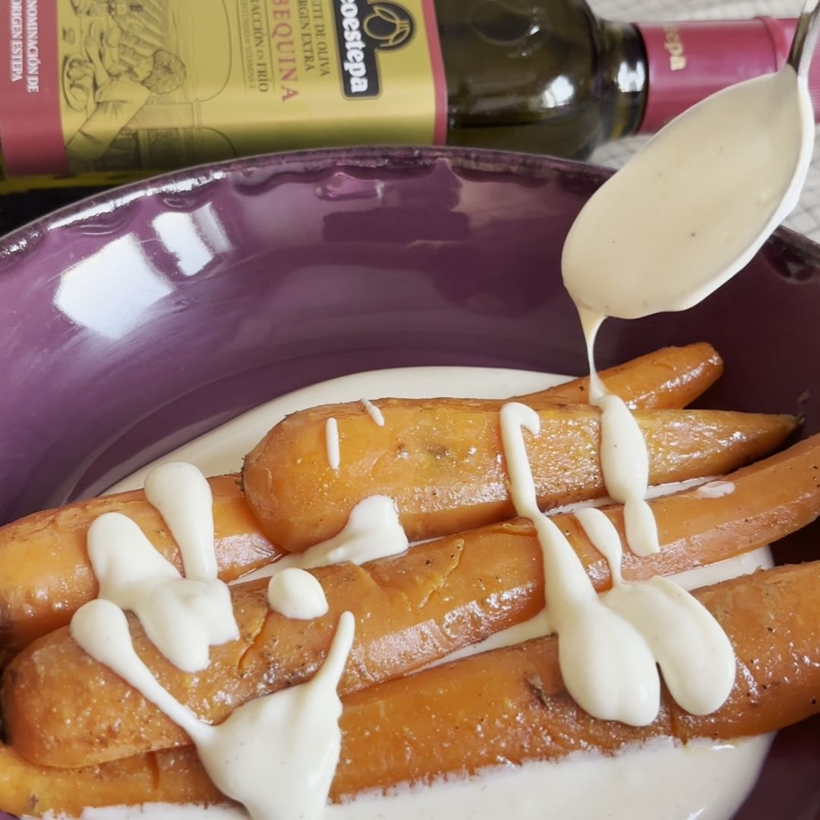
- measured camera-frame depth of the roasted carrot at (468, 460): 313 millimetres
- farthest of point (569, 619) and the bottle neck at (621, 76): the bottle neck at (621, 76)
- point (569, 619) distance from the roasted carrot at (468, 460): 46 millimetres
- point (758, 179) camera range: 307 millimetres
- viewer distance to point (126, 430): 344 millimetres
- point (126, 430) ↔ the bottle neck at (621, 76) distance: 168 millimetres
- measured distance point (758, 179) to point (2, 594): 194 millimetres
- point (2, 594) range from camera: 294 millimetres
